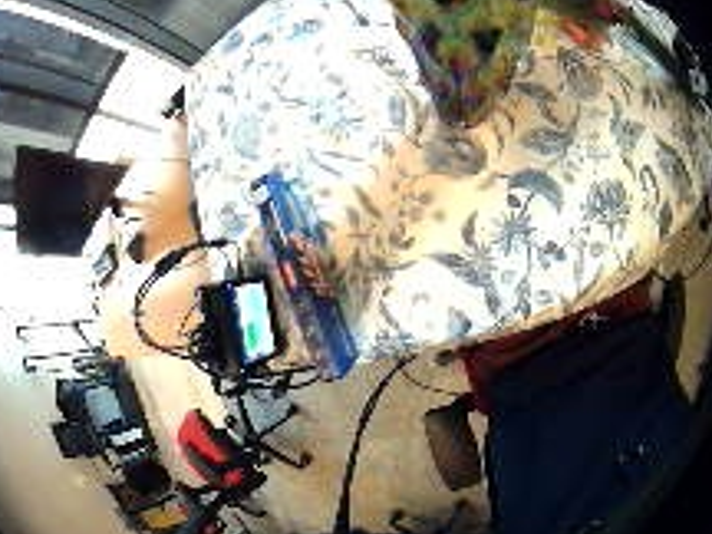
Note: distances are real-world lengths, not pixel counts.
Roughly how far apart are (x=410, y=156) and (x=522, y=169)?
14.8 centimetres

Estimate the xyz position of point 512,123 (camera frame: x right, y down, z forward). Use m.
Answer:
(0.212, -0.179, 0.276)

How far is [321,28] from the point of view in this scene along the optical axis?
34.7cm

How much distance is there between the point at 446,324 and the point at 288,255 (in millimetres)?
219

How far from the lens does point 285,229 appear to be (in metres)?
0.308

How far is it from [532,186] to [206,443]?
64.27 inches

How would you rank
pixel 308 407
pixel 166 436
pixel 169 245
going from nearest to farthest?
pixel 169 245, pixel 308 407, pixel 166 436

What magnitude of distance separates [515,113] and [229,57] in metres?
0.596

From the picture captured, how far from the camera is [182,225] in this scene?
61.8 centimetres

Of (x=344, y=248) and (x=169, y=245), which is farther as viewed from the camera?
(x=169, y=245)

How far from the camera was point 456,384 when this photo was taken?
48.42 inches

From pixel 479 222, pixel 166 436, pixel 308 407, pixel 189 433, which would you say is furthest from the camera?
pixel 166 436

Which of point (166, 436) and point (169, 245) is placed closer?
point (169, 245)

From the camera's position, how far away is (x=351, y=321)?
0.367 meters

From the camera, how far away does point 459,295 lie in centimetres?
31.8

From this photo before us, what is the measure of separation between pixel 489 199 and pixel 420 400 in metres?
1.303

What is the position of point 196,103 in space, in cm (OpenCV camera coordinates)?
(-37.7, -38.8, 46.3)

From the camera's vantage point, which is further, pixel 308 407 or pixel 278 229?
pixel 308 407

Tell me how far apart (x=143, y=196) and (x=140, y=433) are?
3705 mm

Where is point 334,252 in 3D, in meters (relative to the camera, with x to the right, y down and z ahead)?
(-0.030, -0.021, 0.368)

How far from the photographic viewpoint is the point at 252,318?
1.145ft

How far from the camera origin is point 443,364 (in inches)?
48.24

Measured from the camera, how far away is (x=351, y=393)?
1434mm
